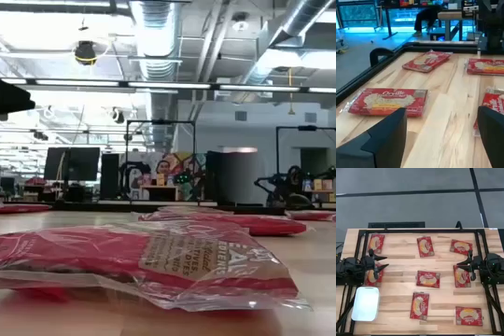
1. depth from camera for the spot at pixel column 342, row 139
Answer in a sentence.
The camera's distance to the spot at pixel column 342, row 139 comes out to 34.7 cm.
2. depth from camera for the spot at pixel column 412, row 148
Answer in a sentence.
The camera's distance to the spot at pixel column 412, row 148 comes out to 31.3 cm.
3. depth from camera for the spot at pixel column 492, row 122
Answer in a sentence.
The camera's distance to the spot at pixel column 492, row 122 comes out to 8.5 cm.
